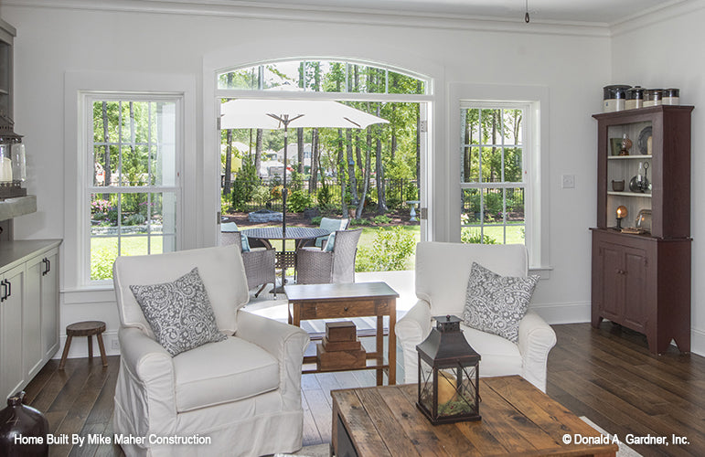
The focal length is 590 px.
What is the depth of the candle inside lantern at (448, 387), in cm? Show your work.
Endpoints: (443, 370), (443, 404)
Physical span ≈ 13.1 cm
Apparent span = 404 - 370 = 34 px
Depth = focal length * physical span / apparent span = 590 * 13.1 / 34 = 227.3 cm
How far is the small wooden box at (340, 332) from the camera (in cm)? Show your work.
Endpoints: (325, 331), (356, 331)
Physical span ≈ 18.9 cm
Apparent span = 356 - 325 = 31 px
Depth = focal length * physical span / apparent span = 590 * 18.9 / 31 = 359.7 cm
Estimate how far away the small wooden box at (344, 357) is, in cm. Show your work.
Endpoints: (317, 357), (366, 357)
Physical span ≈ 29.3 cm
Apparent span = 366 - 317 = 49 px
Depth = focal length * physical span / apparent span = 590 * 29.3 / 49 = 352.8 cm
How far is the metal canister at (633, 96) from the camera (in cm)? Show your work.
Endpoints: (634, 86), (634, 108)
Physical span ≈ 18.9 cm
Apparent span = 108 - 86 = 22 px
Depth = focal length * physical span / apparent span = 590 * 18.9 / 22 = 506.9 cm
